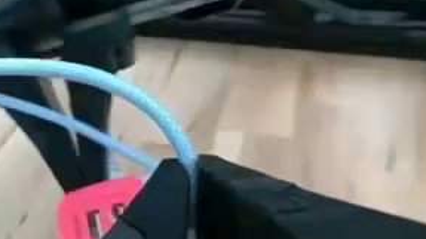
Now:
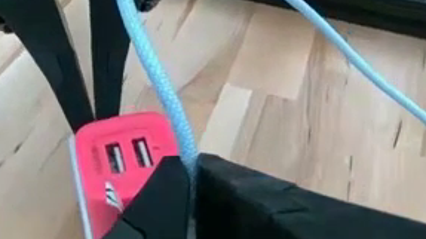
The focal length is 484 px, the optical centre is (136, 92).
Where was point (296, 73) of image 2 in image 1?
[286, 110]
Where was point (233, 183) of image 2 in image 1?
on the gripper
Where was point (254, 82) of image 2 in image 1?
[246, 123]
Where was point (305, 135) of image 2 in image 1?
[300, 170]
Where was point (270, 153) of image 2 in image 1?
hidden
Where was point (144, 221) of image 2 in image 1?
on the gripper
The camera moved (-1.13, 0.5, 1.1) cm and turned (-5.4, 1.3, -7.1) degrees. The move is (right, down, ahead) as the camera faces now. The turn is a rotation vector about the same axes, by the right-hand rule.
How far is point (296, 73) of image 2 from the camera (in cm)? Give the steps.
Same point in image 1: (286, 110)
Lens distortion: small
Without the rotation = (286, 110) rotated by (5.4, -1.3, 7.1) degrees = (273, 82)
Shift in x = 273 − 296 = -23 px
Pixels from centre = 273 − 136 = 137 px
Depth = (focal length × move right − pixels from centre × move ahead) ÷ shift = (484 × (-1.13) − 137 × 1.1) ÷ (-23) = (-546.92 − 150.7) ÷ (-23) = -697.62 ÷ (-23) = 30.3 cm
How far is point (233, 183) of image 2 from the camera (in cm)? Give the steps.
Same point in image 1: it moves with the camera, so can't triangulate
Depth by eye ≈ 8.3 cm
